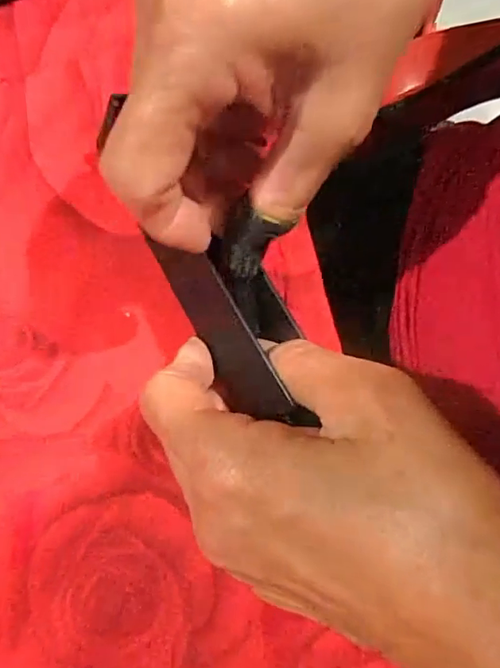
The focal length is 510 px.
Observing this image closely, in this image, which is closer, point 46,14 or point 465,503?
point 465,503

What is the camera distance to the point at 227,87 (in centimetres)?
13.4

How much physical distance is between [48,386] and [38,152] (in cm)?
11.4

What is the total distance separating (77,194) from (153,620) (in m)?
0.19

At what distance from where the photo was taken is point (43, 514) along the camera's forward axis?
198mm

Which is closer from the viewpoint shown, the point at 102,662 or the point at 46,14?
the point at 102,662

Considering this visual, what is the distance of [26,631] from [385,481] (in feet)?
0.50

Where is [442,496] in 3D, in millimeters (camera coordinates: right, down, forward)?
(46, 41, 133)

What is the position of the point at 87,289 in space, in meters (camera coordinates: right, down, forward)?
(-0.077, -0.020, 0.226)

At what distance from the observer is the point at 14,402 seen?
0.21 m

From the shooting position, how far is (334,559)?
0.14 metres

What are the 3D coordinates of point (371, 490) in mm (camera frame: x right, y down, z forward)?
(30, 41, 138)

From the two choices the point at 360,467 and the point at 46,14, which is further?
the point at 46,14

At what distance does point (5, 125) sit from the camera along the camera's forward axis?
0.797 ft

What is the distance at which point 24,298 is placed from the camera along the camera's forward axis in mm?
219

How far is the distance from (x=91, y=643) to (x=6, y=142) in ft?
0.76

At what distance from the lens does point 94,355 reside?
0.22 meters

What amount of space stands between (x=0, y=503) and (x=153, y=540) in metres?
0.07

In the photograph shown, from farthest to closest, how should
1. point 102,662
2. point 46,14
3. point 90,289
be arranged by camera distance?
point 46,14, point 90,289, point 102,662

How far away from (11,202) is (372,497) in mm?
206

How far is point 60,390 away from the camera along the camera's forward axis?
0.697 feet

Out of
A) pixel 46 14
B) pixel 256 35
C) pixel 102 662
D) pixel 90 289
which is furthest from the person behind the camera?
pixel 46 14

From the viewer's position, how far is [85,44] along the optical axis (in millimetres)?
258
